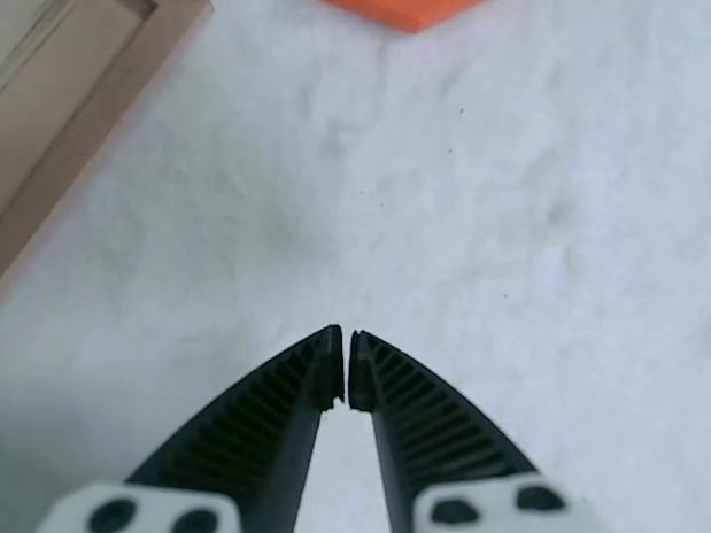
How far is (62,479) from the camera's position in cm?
15.6

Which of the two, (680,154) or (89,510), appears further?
(680,154)

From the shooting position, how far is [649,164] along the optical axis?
0.167 m

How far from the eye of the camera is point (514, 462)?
0.275 ft

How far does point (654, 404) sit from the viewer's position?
0.173 m

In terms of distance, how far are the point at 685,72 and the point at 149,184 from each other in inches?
6.76

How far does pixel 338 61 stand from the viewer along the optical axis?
6.10 inches

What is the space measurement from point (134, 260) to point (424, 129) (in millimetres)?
95

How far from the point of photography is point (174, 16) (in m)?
0.146

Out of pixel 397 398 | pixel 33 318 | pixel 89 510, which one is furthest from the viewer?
pixel 33 318

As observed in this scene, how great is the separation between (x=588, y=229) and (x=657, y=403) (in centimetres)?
6.5

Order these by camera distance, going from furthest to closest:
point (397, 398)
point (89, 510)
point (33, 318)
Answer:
point (33, 318) > point (397, 398) > point (89, 510)

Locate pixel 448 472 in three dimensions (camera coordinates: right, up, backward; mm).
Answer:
(15, -33, -83)

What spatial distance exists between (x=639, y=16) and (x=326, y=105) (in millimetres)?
104

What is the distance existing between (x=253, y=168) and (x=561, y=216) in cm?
9.8

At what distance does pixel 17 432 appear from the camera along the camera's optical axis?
0.502 feet

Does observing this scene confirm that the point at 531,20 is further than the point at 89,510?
Yes

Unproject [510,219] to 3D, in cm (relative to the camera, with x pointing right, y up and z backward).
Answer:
(4.9, 1.5, -16.4)

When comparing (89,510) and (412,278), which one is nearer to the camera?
(89,510)

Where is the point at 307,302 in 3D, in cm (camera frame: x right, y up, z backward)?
(-1.5, -1.1, -15.9)

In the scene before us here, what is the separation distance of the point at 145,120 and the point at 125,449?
0.318 ft

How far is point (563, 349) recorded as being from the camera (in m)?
0.169

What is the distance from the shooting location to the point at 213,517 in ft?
0.239
